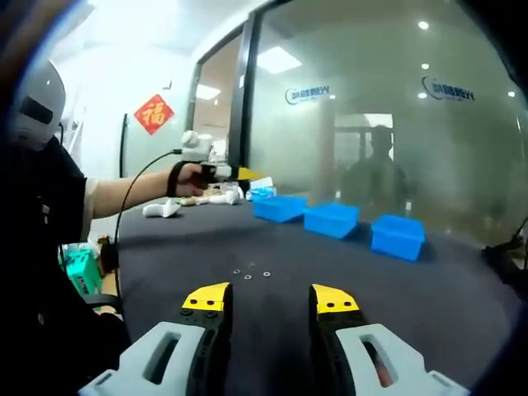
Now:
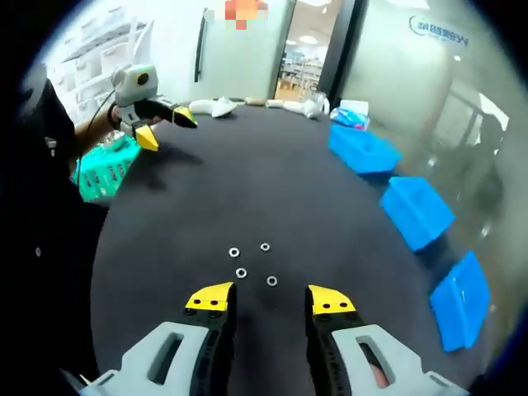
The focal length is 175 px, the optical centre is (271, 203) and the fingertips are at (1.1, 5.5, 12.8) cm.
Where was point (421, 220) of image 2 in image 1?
[339, 219]
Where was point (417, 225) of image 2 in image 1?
[338, 224]
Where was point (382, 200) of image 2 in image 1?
[304, 225]
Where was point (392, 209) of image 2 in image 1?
[314, 226]
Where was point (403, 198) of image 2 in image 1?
[318, 215]
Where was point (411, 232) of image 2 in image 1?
[334, 230]
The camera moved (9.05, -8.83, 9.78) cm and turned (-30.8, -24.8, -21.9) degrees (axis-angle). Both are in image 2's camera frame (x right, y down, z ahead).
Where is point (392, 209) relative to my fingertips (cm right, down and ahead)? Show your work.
Same point in image 1: (314, 226)
Lens distortion: large, but it mostly cancels out here
Without the rotation = (314, 226) rotated by (30.8, 24.8, 21.9) degrees = (420, 160)
Shift in y = 160 - 209 = -49 px
Pixels from centre = 160 - 203 = -43 px
Depth = (focal length * move down - pixels from centre * move ahead) / shift = (175 * (-8.83) - (-43) * 9.78) / (-49) = (-1545.25 - (-420.54)) / (-49) = -1124.71 / (-49) = 23.0 cm
Right of the camera: about 19.1 cm
Down from the camera: about 0.9 cm
From the fingertips = (right, down, depth) - fingertips = (19.1, 0.9, 23.0) - (1.1, 5.5, 12.8) = (18.0, -4.6, 10.2) cm
Would closing now pinch that exact spot? no
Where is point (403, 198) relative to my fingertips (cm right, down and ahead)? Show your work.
Same point in image 1: (318, 215)
Lens distortion: large, but it mostly cancels out here
Without the rotation = (318, 215) rotated by (30.8, 24.8, 21.9) degrees = (437, 149)
Shift in y = 149 - 198 = -49 px
Pixels from centre = 149 - 203 = -54 px
Depth = (focal length * move down - pixels from centre * move ahead) / shift = (175 * (-8.83) - (-54) * 9.78) / (-49) = (-1545.25 - (-528.12)) / (-49) = -1017.13 / (-49) = 20.8 cm
Right of the camera: about 19.8 cm
Down from the camera: about -0.8 cm
From the fingertips = (right, down, depth) - fingertips = (19.8, -0.8, 20.8) - (1.1, 5.5, 12.8) = (18.7, -6.3, 8.0) cm
Would closing now pinch that exact spot? no
